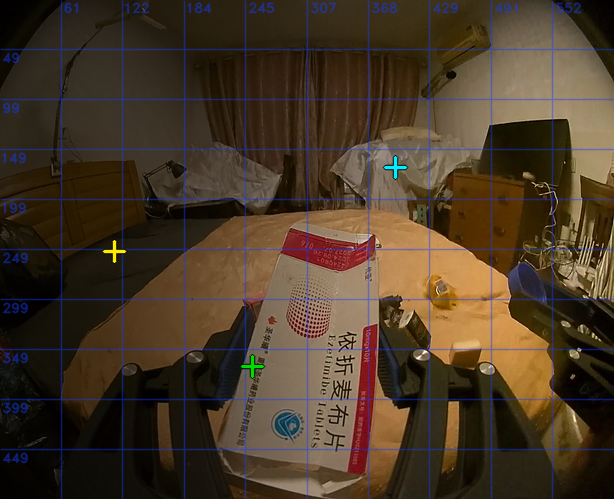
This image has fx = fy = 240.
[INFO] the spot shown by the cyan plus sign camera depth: 200cm.
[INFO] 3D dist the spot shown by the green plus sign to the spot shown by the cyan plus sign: 226cm.
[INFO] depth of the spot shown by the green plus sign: 9cm.
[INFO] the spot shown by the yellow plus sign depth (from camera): 93cm.
